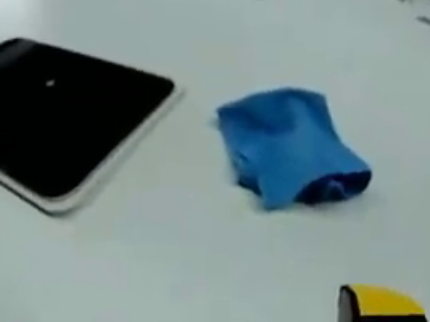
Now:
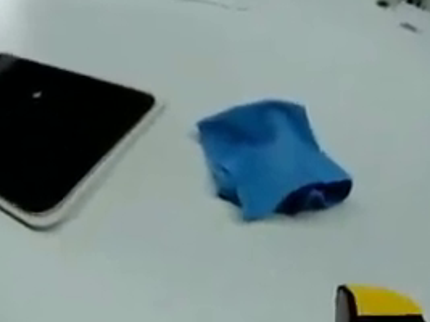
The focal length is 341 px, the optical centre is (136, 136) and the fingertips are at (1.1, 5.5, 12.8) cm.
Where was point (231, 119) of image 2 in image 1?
[250, 106]
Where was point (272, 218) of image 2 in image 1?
[292, 207]
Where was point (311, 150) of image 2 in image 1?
[330, 140]
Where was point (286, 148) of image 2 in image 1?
[305, 137]
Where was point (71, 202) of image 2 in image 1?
[87, 187]
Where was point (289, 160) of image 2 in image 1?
[308, 149]
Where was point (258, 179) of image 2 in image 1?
[277, 168]
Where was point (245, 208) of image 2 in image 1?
[265, 197]
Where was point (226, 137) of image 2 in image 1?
[244, 124]
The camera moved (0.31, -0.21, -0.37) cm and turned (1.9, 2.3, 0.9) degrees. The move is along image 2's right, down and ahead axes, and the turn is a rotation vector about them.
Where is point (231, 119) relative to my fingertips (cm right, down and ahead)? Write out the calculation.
Same point in image 1: (250, 106)
Lens distortion: small
Without the rotation = (250, 106) rotated by (-1.9, -2.3, -0.9) degrees = (234, 116)
Parallax in x = 234 − 231 = 3 px, too small to triangulate
Depth ≈ 25.2 cm
Right of the camera ≈ 7.2 cm
Down from the camera ≈ -1.3 cm
From the fingertips = (right, down, depth) − fingertips = (7.2, -1.3, 25.2) − (1.1, 5.5, 12.8) = (6.1, -6.8, 12.4) cm
Would closing now pinch that exact spot? no
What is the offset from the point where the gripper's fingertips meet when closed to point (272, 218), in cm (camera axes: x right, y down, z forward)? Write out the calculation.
Same point in image 1: (292, 207)
Lens distortion: too large to triangulate
Depth ≈ 20.3 cm
Right of the camera ≈ 8.8 cm
Down from the camera ≈ 5.3 cm
From the fingertips = (right, down, depth) − fingertips = (8.8, 5.3, 20.3) − (1.1, 5.5, 12.8) = (7.7, -0.2, 7.5) cm
Would closing now pinch that exact spot? no
